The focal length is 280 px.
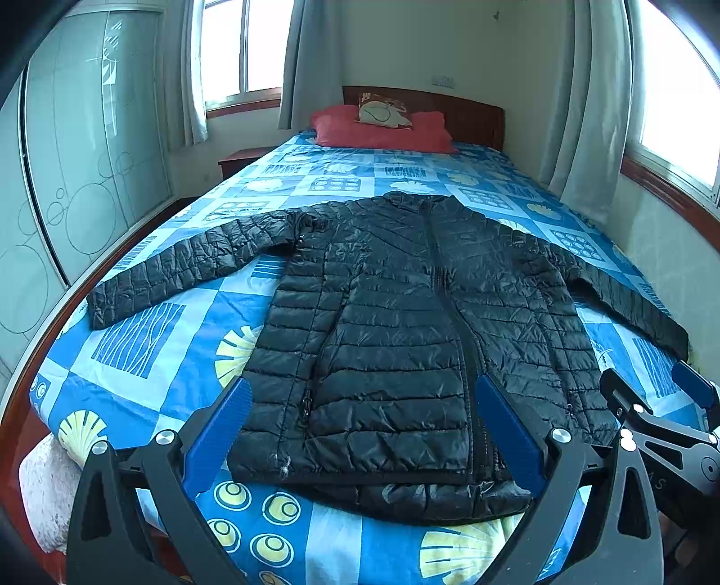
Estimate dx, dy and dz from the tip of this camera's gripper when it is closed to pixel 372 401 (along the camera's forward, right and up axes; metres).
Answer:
(0.106, 0.009, -0.057)

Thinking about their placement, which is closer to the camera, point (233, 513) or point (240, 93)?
point (233, 513)

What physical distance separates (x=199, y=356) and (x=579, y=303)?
647 mm

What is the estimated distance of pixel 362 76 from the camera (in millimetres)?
1422

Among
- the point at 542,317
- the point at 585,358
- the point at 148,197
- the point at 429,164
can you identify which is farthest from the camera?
the point at 148,197

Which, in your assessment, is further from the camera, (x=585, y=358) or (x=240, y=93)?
(x=240, y=93)

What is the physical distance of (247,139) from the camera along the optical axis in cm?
172.8

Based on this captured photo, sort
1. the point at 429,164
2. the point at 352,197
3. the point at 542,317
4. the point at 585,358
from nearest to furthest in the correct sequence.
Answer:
the point at 585,358 < the point at 542,317 < the point at 352,197 < the point at 429,164

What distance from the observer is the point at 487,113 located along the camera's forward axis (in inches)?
57.17

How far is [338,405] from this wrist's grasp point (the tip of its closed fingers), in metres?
0.12

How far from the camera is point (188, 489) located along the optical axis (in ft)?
0.16

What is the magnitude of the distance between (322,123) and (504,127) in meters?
1.27

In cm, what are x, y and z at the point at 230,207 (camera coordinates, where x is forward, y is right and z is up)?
(66.2, -36.4, 25.4)

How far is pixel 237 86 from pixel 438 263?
228.5 cm

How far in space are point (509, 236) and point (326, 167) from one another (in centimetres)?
73.3

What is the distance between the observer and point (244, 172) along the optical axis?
947 millimetres

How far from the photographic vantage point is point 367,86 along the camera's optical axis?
1452 millimetres

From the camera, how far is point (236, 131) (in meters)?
1.68

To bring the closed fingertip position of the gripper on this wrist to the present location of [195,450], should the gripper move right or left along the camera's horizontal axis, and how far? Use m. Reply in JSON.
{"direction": "left", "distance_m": 0.049}

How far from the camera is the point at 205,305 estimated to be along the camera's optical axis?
368 mm

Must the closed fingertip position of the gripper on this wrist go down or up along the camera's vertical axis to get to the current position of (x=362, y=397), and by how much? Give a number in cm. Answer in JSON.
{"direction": "down", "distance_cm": 5.5}

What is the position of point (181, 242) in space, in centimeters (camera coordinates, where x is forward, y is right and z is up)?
(46.3, -37.1, 11.6)

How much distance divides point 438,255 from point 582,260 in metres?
0.39

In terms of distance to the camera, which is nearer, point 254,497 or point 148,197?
point 254,497

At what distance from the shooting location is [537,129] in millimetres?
1061

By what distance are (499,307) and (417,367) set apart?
19.7 cm

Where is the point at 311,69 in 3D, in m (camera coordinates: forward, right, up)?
(1.303, -0.340, 1.513)
